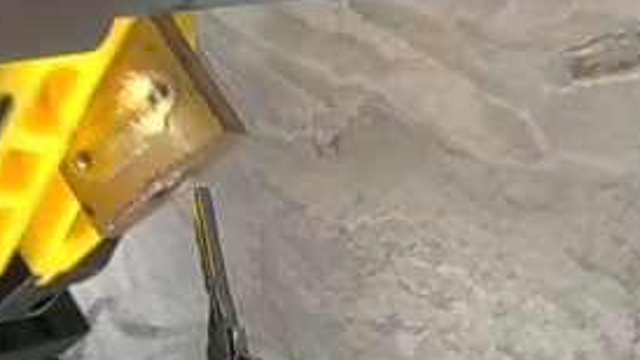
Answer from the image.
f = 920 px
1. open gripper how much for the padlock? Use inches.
0.8
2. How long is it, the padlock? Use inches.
1.2
